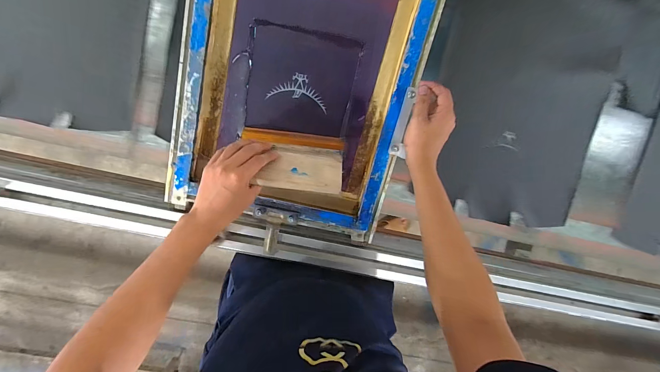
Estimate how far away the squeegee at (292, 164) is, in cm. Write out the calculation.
Endpoints: (241, 138), (340, 150)
Actual span ≈ 17.0 cm
Span in pixels = √((340 − 241)² + (150 − 138)²) = 100 px
Focal length ≈ 290 px
Distance = focal length × actual span / span in pixels = 290 × 17.0 / 100 = 49.3 cm
